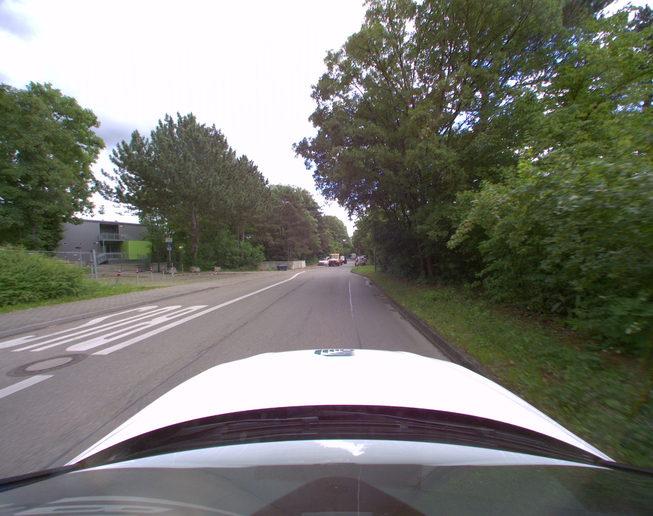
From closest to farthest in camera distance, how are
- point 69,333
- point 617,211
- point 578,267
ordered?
1. point 617,211
2. point 578,267
3. point 69,333

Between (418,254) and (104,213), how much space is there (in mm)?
41736

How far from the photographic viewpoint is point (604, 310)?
271 cm

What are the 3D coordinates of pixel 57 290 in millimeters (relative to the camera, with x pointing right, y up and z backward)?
(-9864, -1196, -8819)

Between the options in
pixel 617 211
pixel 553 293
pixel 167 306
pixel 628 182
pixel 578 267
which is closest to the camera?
pixel 617 211

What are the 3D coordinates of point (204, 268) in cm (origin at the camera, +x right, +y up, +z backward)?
(-1259, -121, -2423)

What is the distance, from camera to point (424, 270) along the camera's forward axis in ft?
35.3

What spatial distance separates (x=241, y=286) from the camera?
1379 cm

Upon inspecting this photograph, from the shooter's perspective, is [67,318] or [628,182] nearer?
[628,182]

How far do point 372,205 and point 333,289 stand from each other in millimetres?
7106

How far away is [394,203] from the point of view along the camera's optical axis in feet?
49.9

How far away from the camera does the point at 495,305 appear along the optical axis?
214 inches

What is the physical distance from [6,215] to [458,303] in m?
30.0

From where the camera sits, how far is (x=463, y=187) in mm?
6314

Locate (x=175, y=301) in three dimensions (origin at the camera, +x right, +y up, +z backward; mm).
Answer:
(-5832, -1653, -9175)

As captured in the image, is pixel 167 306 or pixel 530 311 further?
pixel 167 306

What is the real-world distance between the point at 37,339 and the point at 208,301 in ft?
13.9

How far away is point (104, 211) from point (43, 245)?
15.2m

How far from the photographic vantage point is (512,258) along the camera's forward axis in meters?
4.95

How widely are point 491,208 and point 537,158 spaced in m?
0.66

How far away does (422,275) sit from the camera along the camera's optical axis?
1064 cm

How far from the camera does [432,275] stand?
10389 millimetres

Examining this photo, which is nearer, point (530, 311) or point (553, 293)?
point (553, 293)
